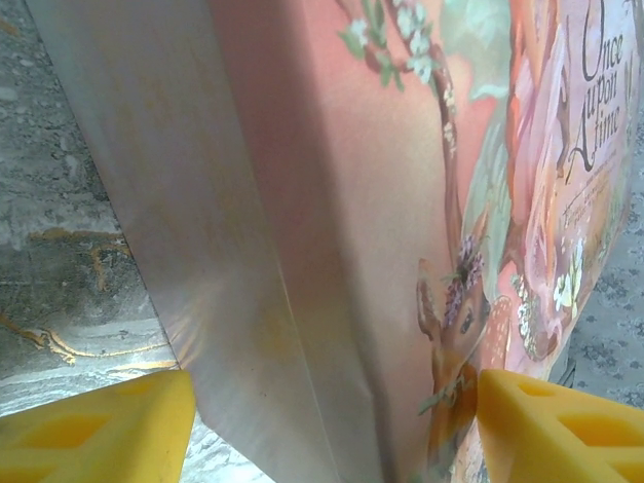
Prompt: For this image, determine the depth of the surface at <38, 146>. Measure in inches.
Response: Approximately 3.8 in.

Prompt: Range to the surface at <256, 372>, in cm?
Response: Around 8.3 cm.

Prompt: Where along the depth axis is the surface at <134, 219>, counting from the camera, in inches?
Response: The depth is 3.9 in.

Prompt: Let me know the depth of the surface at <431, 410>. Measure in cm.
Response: It's 7.2 cm away.

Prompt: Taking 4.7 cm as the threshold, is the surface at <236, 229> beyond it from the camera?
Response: yep

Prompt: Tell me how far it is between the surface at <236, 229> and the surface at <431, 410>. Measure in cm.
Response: roughly 4.7 cm

